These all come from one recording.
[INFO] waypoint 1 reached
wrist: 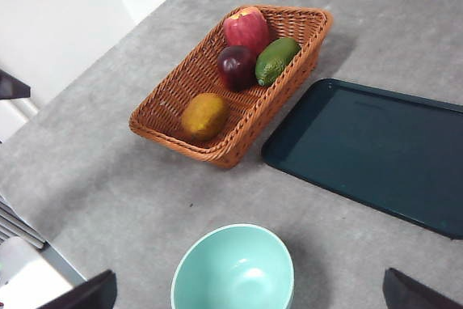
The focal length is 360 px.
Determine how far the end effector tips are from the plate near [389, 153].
0.346 metres
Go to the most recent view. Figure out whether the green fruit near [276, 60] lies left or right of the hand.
right
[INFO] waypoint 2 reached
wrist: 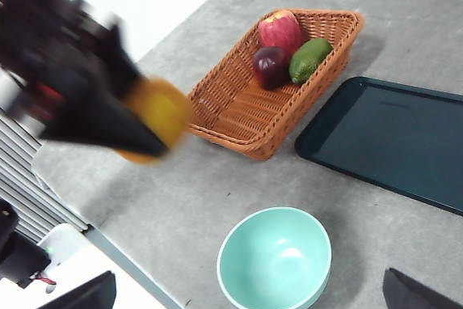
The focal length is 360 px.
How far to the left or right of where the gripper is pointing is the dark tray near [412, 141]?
right: 0.201 metres
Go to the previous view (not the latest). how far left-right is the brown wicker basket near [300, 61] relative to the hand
right: 0.066 metres
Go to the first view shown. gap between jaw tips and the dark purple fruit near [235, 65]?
0.446 metres
